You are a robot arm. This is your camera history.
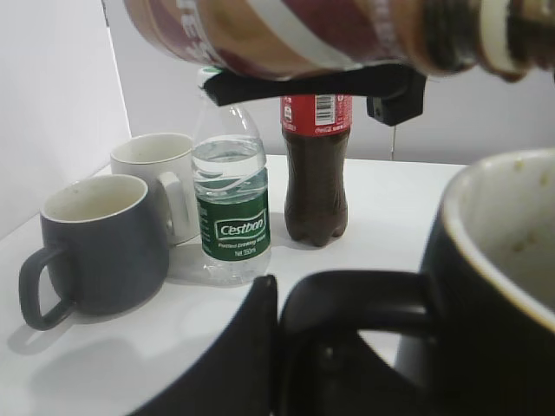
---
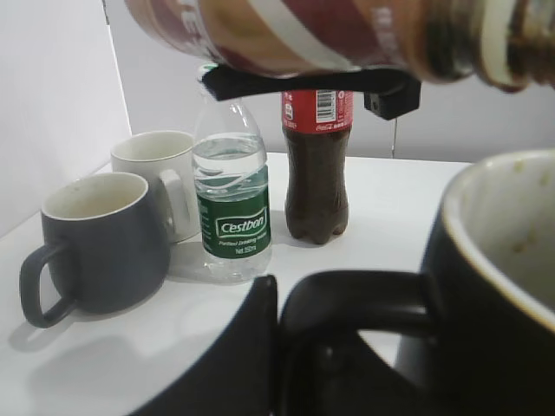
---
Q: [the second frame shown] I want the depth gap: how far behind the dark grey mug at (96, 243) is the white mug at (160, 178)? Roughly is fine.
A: ~8 centimetres
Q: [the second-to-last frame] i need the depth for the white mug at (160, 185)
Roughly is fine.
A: ~38 centimetres
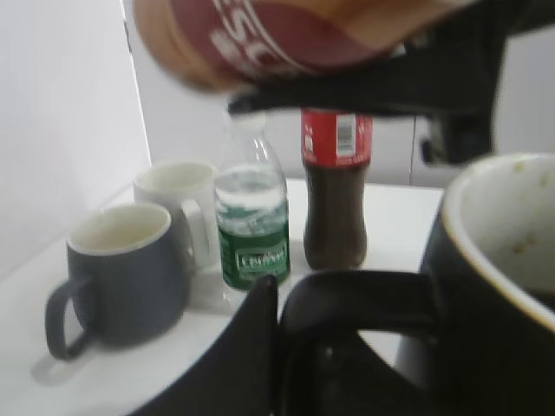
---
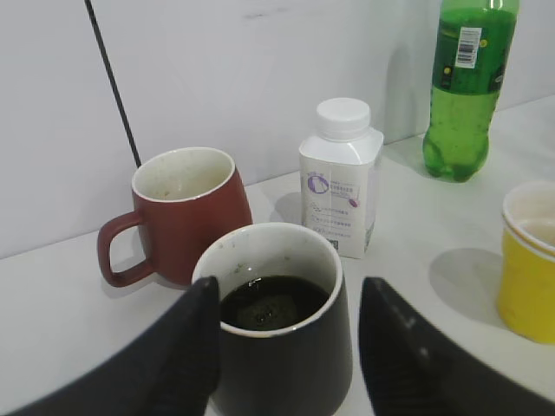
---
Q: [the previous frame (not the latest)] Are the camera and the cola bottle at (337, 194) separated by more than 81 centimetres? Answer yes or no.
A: no
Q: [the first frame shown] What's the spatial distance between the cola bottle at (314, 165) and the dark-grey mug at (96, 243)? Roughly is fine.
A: ~19 centimetres
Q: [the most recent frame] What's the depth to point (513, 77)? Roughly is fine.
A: ~53 centimetres
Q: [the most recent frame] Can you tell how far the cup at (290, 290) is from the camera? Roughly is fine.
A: ~26 centimetres
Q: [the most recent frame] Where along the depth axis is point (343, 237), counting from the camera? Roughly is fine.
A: ~34 centimetres
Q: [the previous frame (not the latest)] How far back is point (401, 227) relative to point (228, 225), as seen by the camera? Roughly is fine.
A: ~16 centimetres
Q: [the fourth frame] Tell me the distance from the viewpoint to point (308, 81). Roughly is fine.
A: ~42 centimetres
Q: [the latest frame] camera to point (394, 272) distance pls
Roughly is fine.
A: ~33 centimetres
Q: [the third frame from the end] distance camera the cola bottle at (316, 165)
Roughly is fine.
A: ~38 centimetres
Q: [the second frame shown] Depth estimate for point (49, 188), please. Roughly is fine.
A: ~51 centimetres
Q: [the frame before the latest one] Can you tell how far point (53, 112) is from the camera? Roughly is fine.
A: ~48 centimetres
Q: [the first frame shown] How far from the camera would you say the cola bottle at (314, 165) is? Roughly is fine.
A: ~38 centimetres
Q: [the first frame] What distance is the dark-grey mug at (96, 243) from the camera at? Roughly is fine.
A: ~30 centimetres
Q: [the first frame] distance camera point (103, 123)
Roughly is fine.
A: ~61 centimetres
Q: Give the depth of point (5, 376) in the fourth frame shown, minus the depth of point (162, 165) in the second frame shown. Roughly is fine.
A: -10 centimetres
